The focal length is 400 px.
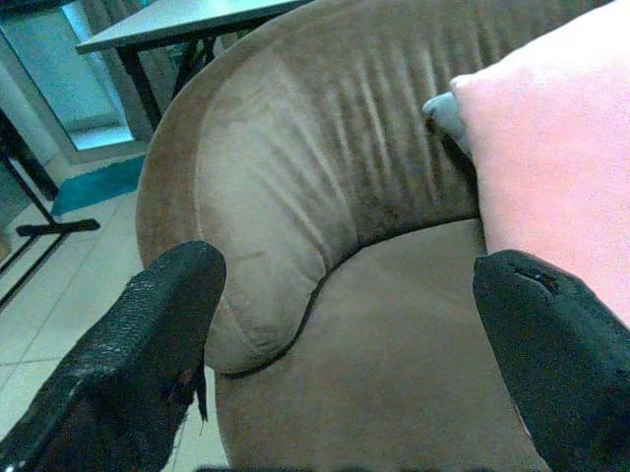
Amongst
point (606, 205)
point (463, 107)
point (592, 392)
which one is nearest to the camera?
point (592, 392)

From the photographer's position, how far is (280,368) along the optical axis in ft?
1.719

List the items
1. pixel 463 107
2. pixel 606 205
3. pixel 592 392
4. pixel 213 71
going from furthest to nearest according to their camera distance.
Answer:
pixel 213 71 > pixel 463 107 > pixel 606 205 > pixel 592 392

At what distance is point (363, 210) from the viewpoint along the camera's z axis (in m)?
0.639

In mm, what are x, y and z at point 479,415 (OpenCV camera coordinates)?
(164, 185, 412)

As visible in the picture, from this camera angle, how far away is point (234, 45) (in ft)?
1.932

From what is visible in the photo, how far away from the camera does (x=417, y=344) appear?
49.3cm

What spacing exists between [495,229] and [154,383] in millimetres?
379

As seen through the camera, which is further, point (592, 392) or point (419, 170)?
point (419, 170)

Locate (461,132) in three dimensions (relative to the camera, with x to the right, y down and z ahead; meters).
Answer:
(0.190, -0.142, 0.541)

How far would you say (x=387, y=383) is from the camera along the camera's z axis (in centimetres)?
46.3

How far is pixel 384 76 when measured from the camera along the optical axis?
58.5 centimetres

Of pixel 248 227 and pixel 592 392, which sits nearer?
pixel 592 392

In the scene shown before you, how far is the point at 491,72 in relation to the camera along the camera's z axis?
402 millimetres

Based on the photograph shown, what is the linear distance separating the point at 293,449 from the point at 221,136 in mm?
371

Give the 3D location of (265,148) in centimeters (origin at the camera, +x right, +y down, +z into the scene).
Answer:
(-7.2, -11.4, 51.9)

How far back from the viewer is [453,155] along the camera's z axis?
612mm

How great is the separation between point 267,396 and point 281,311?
0.350 feet

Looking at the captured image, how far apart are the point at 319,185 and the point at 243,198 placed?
140mm

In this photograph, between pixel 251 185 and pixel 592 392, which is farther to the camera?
pixel 251 185

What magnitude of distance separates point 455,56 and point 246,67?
305 millimetres

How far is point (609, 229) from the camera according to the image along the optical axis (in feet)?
0.995

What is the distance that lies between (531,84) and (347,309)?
358 mm
